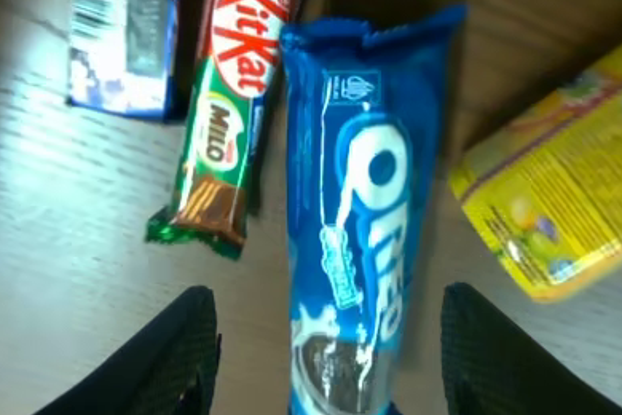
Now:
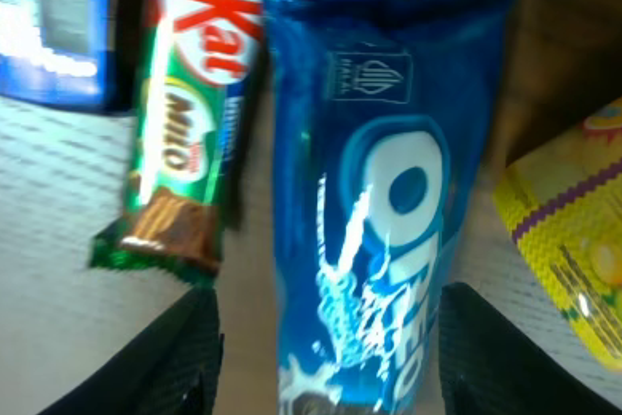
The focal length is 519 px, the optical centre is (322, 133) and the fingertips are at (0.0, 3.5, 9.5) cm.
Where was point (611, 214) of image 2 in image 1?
[523, 181]
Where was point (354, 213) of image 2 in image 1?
[345, 184]
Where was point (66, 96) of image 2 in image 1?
[138, 109]
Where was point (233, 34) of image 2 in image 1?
[258, 62]
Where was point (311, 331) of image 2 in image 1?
[316, 281]
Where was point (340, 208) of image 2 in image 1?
[335, 182]
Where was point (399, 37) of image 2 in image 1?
[370, 61]
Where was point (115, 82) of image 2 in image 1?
[173, 98]
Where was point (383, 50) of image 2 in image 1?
[360, 69]
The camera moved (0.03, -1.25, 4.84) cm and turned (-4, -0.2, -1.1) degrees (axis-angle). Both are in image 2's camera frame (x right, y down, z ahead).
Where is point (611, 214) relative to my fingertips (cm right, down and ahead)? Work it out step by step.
Match in image 1: (523, 181)
Lens distortion: small
Without the rotation = (523, 181) rotated by (4, 0.2, 1.1) degrees = (524, 149)
Shift in x = 524 - 611 = -87 px
Pixels from centre = 524 - 322 = 202 px
Depth = (focal length × move right - pixels from centre × move ahead) / shift = (519 × 0.03 - 202 × 4.84) / (-87) = (15.57 - 977.68) / (-87) = -962.11 / (-87) = 11.1 cm
Right of the camera = (x - centre x) × depth / focal length = (611 - 322) × 11.1 / 519 = 6.2 cm
Down from the camera = (y - centre y) × depth / focal length = (214 - 133) × 11.1 / 519 = 1.7 cm
Offset = (right, down, depth) - fingertips = (6.2, 1.7, 11.1) - (0.0, 3.5, 9.5) = (6.2, -1.8, 1.6) cm
Is that point where the fingertips would close? no
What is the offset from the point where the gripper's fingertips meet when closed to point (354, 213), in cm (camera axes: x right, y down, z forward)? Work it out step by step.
Match in image 1: (345, 184)
Lens distortion: small
Without the rotation = (345, 184) rotated by (4, 0.2, 1.1) degrees = (346, 148)
Shift in y = 148 - 213 = -65 px
Pixels from centre = 148 - 133 = 15 px
Depth = (focal length × move down - pixels from centre × move ahead) / shift = (519 × (-1.25) - 15 × 4.84) / (-65) = (-648.75 - 72.6) / (-65) = -721.35 / (-65) = 11.1 cm
Right of the camera = (x - centre x) × depth / focal length = (354 - 322) × 11.1 / 519 = 0.7 cm
Down from the camera = (y - centre y) × depth / focal length = (213 - 133) × 11.1 / 519 = 1.7 cm
Offset = (right, down, depth) - fingertips = (0.7, 1.7, 11.1) - (0.0, 3.5, 9.5) = (0.7, -1.8, 1.6) cm
Is that point where the fingertips would close? no
